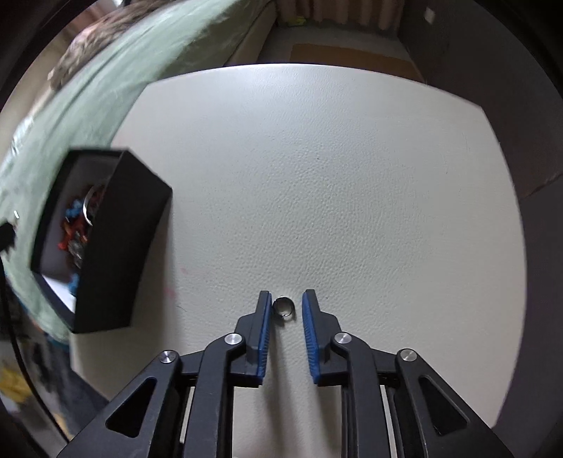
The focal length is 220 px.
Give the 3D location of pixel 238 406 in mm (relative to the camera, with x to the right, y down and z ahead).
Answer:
(-30, 105, 108)

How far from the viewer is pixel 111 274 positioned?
0.10 metres

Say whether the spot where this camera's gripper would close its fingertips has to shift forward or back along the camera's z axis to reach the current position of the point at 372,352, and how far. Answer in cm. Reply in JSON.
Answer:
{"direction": "back", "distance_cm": 6.0}

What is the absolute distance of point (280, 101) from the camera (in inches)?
6.16

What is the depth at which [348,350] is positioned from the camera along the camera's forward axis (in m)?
0.07

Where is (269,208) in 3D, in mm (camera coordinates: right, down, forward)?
(-10, -21, 136)

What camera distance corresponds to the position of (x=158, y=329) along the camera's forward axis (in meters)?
0.12

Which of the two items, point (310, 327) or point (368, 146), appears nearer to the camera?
point (310, 327)

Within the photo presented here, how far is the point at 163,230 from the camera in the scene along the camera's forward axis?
0.14m

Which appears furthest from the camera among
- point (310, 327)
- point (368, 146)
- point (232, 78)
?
point (232, 78)

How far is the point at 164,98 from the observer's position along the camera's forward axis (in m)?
0.17

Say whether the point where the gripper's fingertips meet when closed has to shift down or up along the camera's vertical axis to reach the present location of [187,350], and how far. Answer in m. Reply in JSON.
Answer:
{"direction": "down", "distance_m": 0.034}

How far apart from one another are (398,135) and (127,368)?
28.5cm

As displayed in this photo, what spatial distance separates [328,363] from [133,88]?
381 mm

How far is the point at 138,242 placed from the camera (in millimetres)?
126

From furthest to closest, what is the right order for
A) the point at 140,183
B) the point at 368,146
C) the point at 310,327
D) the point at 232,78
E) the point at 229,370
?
1. the point at 232,78
2. the point at 368,146
3. the point at 140,183
4. the point at 310,327
5. the point at 229,370

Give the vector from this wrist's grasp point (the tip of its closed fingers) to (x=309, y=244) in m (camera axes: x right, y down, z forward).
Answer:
(0.014, -0.035, 0.000)

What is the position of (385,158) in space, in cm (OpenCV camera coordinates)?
(7.3, -6.1, 13.8)

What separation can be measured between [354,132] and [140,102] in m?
0.25

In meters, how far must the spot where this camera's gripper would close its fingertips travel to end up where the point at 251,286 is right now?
0.02

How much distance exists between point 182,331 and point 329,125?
0.18 meters

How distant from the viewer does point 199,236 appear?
137 mm

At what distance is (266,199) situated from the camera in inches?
5.43

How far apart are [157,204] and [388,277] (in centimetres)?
16.5

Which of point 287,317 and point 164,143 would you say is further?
point 164,143

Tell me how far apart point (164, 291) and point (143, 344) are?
0.05 meters
